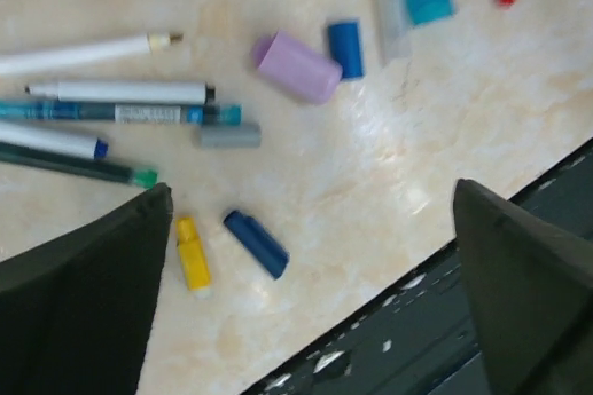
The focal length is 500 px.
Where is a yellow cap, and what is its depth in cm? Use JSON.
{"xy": [188, 242], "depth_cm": 24.2}
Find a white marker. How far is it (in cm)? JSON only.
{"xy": [73, 144], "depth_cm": 22.6}
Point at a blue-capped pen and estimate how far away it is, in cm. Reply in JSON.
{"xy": [36, 110], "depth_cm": 22.3}
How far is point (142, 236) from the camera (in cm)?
11.9
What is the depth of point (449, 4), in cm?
27.2
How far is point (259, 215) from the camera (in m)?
0.262
